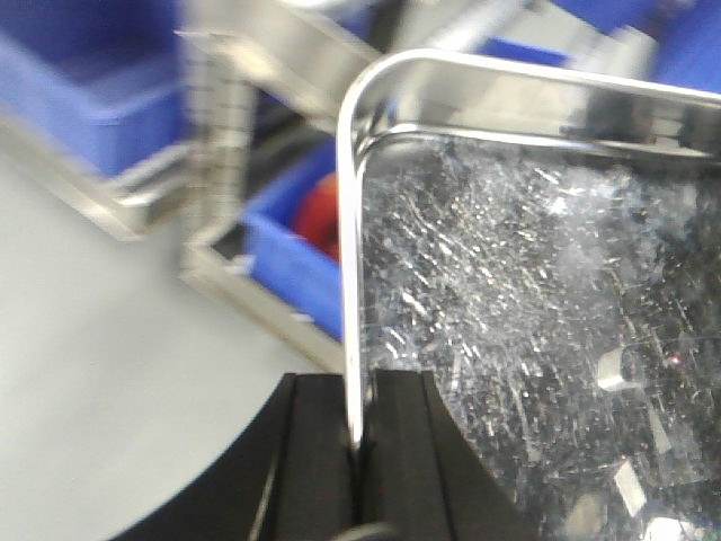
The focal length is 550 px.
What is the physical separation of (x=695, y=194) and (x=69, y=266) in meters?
1.05

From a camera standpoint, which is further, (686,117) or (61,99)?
(61,99)

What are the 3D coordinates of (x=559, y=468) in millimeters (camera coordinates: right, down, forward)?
(61, 65, 163)

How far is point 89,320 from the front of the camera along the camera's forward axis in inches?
39.05

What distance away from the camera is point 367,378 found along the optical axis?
0.12 meters

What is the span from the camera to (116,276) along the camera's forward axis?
103.4cm

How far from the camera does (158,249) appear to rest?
3.672ft

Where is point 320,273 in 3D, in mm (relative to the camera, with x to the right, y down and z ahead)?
(-49, 53, 1021)

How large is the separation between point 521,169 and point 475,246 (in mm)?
39

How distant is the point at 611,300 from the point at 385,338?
0.288ft

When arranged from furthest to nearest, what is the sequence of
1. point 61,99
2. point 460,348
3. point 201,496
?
point 61,99 > point 460,348 > point 201,496

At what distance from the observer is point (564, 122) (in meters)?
0.20

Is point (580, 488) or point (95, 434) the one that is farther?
point (95, 434)

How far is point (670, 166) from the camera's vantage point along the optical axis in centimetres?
22.3

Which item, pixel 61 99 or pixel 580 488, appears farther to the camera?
pixel 61 99

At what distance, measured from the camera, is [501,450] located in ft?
0.51

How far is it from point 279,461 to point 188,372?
3.198 feet

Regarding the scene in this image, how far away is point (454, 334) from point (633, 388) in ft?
0.23

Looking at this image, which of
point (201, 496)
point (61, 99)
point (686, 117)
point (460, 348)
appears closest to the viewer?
point (201, 496)

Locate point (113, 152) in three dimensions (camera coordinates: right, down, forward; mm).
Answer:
(-397, -156, 953)

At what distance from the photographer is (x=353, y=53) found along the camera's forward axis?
0.70m

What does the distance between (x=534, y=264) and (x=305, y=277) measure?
90.2cm

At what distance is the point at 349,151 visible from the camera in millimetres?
157
